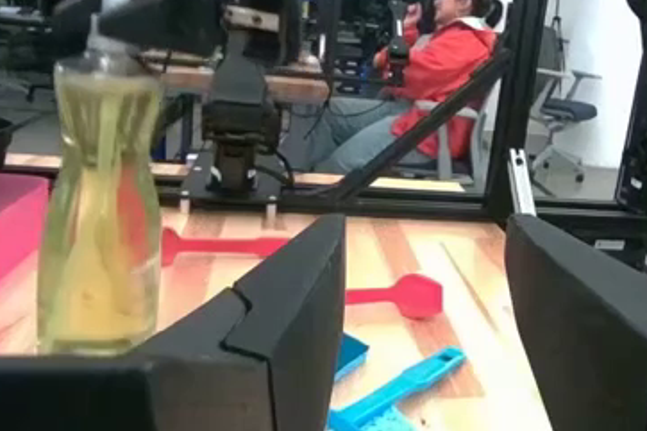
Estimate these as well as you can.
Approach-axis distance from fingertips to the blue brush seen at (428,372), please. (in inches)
9.8 inches
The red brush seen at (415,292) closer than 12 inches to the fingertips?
no
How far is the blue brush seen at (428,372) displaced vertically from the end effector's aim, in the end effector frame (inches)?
9.9 inches down
